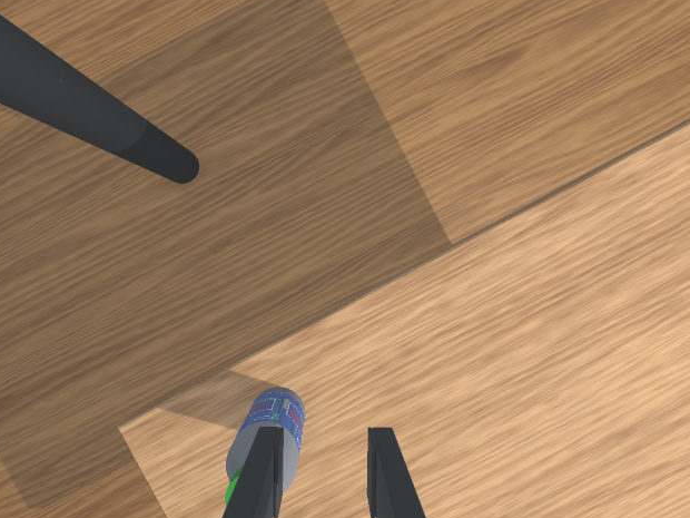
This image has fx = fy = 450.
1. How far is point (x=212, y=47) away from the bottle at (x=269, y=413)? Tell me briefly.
Around 110.0 cm, point to point.
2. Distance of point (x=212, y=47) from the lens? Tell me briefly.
About 115.9 cm from the camera.
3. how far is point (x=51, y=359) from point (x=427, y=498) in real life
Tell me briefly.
Just about 112.6 cm.
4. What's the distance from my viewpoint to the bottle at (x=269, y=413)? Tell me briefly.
Depth: 33.4 cm.
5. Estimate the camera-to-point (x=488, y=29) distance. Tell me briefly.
Looks like 118.2 cm.
